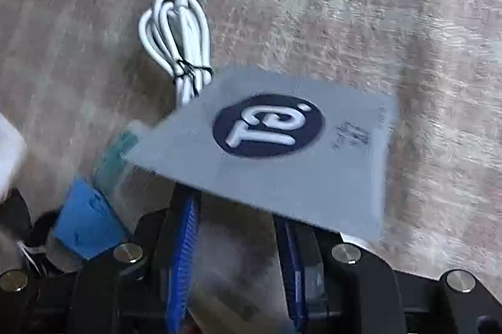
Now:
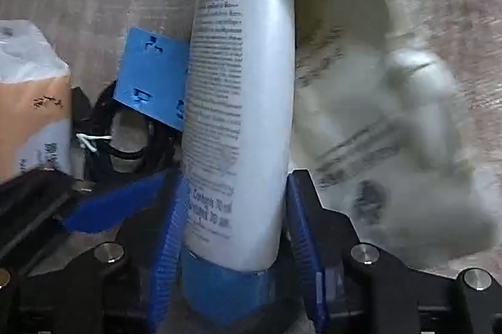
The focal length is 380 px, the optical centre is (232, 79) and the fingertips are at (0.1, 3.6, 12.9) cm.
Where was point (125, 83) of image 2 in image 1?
[67, 222]
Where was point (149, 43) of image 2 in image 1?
[92, 202]
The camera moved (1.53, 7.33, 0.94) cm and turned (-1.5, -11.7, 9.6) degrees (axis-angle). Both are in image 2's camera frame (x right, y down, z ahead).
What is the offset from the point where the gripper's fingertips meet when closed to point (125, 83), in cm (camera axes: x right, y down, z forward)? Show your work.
In image 1: (67, 222)
Lens distortion: too large to triangulate
Depth ≈ 16.5 cm
Right of the camera ≈ -4.8 cm
Down from the camera ≈ 0.2 cm
Offset = (right, down, depth) - fingertips = (-4.8, 0.2, 16.5) - (0.1, 3.6, 12.9) = (-4.9, -3.4, 3.6) cm
Would closing now pinch that exact spot? no
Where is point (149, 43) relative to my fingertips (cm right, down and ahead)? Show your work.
In image 1: (92, 202)
Lens distortion: too large to triangulate
Depth ≈ 16.3 cm
Right of the camera = (x - centre x) × depth / focal length = (149 - 232) × 16.3 / 380 = -3.6 cm
Down from the camera = (y - centre y) × depth / focal length = (43 - 79) × 16.3 / 380 = -1.5 cm
Offset = (right, down, depth) - fingertips = (-3.6, -1.5, 16.3) - (0.1, 3.6, 12.9) = (-3.7, -5.1, 3.4) cm
Would closing now pinch that exact spot? no
